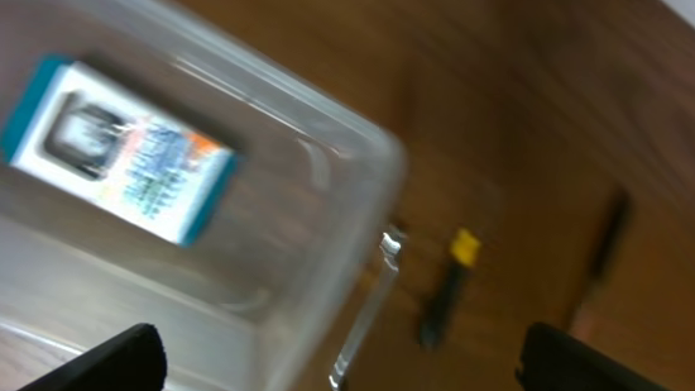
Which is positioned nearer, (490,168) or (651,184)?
(490,168)

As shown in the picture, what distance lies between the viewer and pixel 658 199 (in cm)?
38.9

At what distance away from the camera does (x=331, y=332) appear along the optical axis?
0.339 metres

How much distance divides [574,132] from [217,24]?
31.1cm

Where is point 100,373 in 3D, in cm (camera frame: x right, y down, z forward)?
(-4.3, 3.1, 6.9)

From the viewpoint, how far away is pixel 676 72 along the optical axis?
0.381 meters

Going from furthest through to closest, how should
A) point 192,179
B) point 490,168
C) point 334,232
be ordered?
point 490,168 → point 334,232 → point 192,179

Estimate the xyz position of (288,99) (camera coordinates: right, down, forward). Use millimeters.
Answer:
(-46, -74, 319)

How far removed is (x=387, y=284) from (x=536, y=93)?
0.207 metres

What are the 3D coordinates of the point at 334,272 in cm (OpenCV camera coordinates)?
(-1.1, 6.3, 33.5)

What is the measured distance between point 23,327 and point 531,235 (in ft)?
1.366

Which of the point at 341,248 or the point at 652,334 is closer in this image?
the point at 341,248

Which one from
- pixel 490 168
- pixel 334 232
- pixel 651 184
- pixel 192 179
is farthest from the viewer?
pixel 651 184

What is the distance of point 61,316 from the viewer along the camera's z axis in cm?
29.8

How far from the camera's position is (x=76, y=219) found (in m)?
0.296

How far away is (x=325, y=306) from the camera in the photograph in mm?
336

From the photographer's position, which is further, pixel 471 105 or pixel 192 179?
pixel 471 105

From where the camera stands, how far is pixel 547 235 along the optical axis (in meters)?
0.370

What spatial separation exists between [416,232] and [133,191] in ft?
0.716

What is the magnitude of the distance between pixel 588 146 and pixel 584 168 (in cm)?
2.0

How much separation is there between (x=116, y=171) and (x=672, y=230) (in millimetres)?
483

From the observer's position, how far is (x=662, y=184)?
38.8 cm

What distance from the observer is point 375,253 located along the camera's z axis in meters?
0.341
